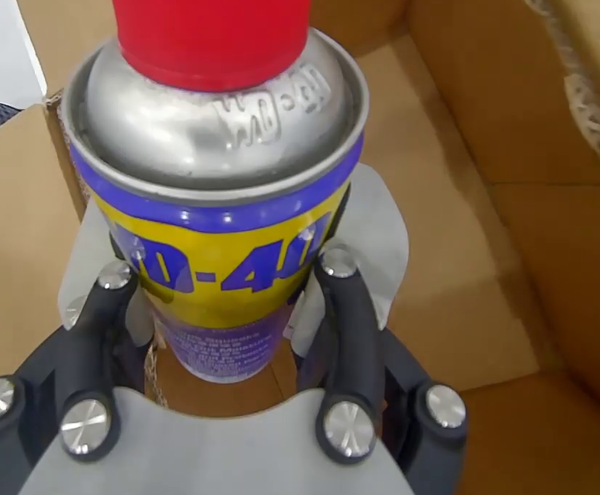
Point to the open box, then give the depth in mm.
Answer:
(505, 72), 173 mm

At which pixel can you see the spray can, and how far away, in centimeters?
[216, 123], 5.7 centimeters

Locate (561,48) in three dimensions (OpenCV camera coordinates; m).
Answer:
(0.100, -0.074, 0.132)

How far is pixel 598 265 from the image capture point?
0.599ft

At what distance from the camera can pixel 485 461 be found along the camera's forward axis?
0.239 metres

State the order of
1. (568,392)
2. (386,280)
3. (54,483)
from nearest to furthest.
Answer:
(54,483)
(386,280)
(568,392)

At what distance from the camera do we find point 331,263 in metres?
0.090

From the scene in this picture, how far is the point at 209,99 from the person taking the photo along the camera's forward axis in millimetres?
56

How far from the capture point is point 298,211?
0.222 ft

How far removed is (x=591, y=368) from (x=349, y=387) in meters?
0.245

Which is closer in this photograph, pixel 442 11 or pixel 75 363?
pixel 75 363

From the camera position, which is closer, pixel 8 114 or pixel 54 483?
pixel 54 483

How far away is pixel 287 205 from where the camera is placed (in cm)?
6.5

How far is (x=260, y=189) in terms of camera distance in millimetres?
59

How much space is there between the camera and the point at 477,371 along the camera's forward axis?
30.8cm

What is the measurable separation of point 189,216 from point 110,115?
2.5 centimetres

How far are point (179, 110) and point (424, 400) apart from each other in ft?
0.248

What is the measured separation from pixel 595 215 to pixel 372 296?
0.441 ft

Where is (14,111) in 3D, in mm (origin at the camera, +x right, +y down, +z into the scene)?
(-630, -290, 619)
